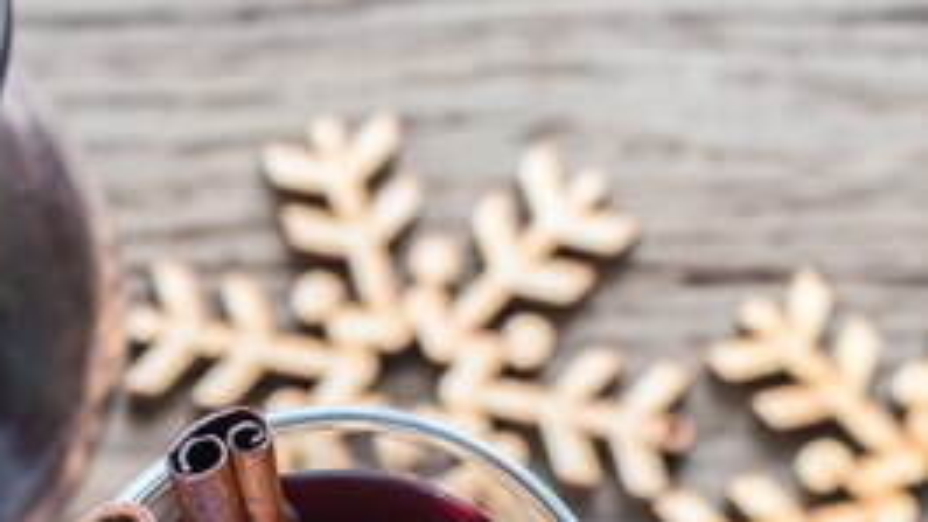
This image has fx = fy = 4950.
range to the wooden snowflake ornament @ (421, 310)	82 cm
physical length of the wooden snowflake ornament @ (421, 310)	9 cm
